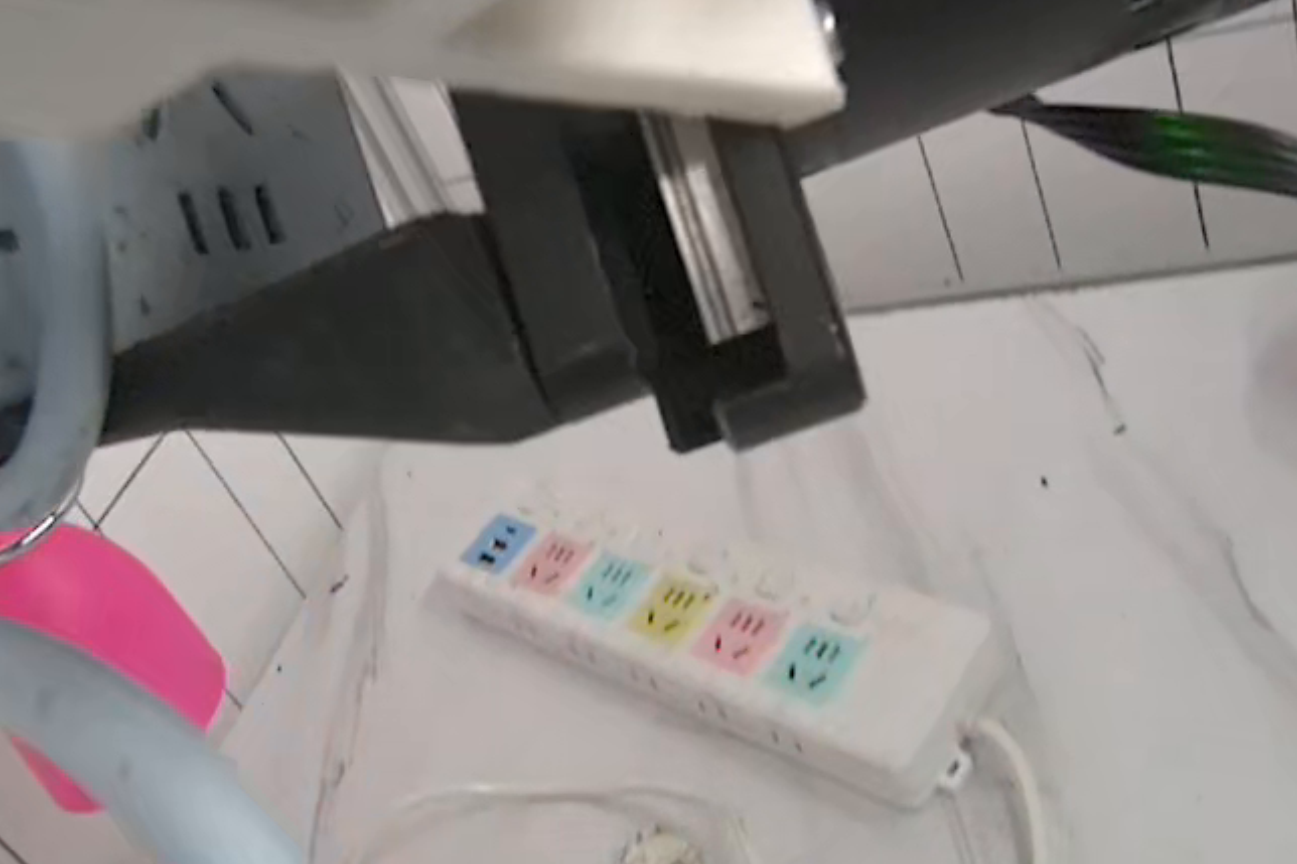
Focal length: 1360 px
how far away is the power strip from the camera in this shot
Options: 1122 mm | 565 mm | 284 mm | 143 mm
565 mm
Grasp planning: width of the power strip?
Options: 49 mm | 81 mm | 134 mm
81 mm
